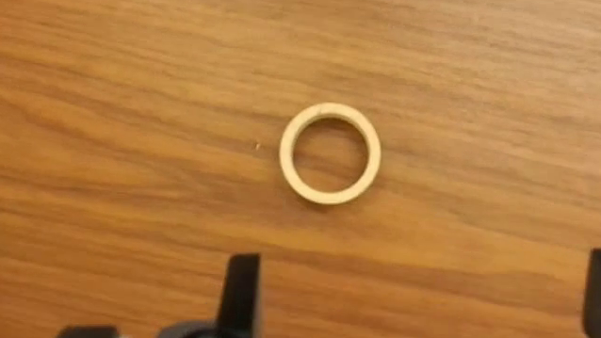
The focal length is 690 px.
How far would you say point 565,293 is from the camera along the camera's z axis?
11.36 inches

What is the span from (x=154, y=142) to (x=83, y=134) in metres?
0.032

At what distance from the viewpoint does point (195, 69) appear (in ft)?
1.000

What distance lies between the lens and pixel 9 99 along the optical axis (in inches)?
12.25

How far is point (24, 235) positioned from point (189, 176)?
0.259 ft

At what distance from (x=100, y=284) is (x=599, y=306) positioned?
0.711 feet

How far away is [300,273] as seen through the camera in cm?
29.8

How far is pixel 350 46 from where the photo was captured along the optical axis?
0.984 feet

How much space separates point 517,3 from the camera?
0.295m

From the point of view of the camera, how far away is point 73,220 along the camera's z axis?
307 millimetres

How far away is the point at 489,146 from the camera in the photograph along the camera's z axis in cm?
29.4

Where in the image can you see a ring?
[286,159]

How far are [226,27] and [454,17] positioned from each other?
9.8cm

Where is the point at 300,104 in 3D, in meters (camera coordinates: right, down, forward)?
(0.000, -0.028, 0.300)

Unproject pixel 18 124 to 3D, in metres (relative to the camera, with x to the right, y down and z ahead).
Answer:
(-0.125, -0.019, 0.310)
